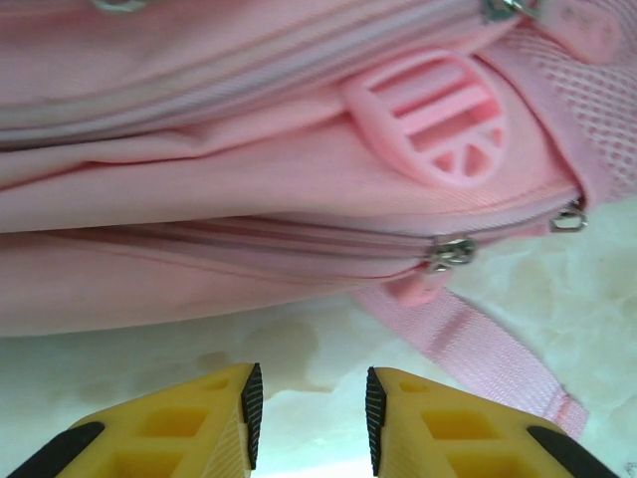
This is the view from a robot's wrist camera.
| farther item, the metal slider @ (452, 251) vs point (440, 449) | The metal slider @ (452, 251) |
| more distant: point (193, 174) or point (344, 330) | Point (344, 330) |
| point (579, 54) depth estimate | 4 inches |
